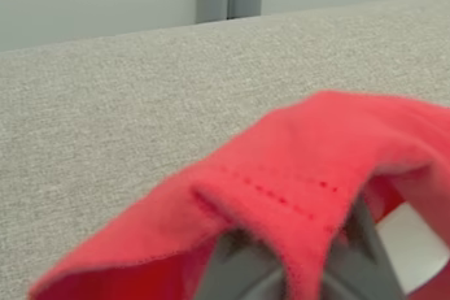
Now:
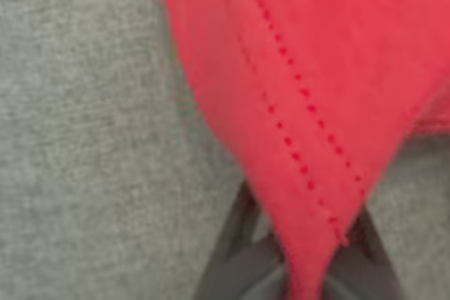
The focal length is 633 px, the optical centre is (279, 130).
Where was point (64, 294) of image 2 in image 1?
out of view
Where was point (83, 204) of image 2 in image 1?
out of view
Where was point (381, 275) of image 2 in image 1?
on the gripper
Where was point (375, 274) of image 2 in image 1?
on the gripper
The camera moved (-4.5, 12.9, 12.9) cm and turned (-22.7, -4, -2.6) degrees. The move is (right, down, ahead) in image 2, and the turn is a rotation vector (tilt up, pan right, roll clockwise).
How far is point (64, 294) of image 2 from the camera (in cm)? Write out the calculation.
Match in image 1: out of view, so can't triangulate
Estimated depth ≈ 10.8 cm
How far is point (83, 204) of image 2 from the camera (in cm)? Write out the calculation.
Match in image 1: out of view, so can't triangulate
Estimated depth ≈ 11.2 cm
